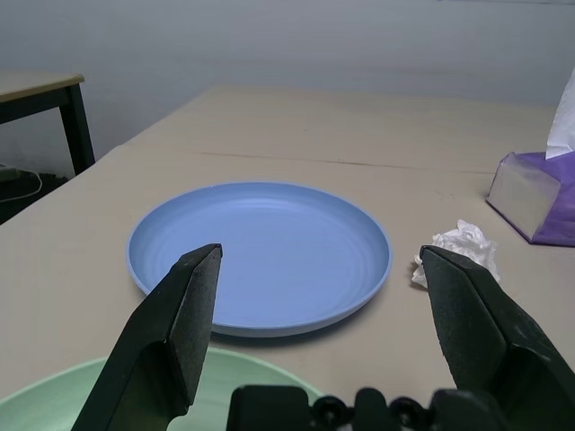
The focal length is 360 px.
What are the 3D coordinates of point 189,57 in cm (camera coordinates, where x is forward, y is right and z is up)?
(117.0, -33.1, 53.9)

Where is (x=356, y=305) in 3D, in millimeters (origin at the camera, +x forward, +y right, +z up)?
(204, 39, -51)

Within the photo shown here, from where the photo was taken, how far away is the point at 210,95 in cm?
91.5

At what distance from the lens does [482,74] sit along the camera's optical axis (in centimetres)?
101.4

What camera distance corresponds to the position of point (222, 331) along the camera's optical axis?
0.644ft

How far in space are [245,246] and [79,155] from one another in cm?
99.5

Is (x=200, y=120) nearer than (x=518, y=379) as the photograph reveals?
No

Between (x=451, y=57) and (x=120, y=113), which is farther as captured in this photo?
(x=120, y=113)

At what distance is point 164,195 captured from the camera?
372 mm

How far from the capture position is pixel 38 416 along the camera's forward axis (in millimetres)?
155

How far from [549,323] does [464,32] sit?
997 mm

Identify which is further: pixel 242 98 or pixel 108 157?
pixel 242 98

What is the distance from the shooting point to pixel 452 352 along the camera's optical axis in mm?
94

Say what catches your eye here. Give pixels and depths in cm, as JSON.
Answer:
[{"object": "blue plate", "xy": [260, 256], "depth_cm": 27.5}]

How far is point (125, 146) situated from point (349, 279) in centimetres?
41.4

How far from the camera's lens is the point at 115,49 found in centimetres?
122.4

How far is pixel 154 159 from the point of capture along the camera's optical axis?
46.8 centimetres

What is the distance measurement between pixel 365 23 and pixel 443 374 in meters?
1.04
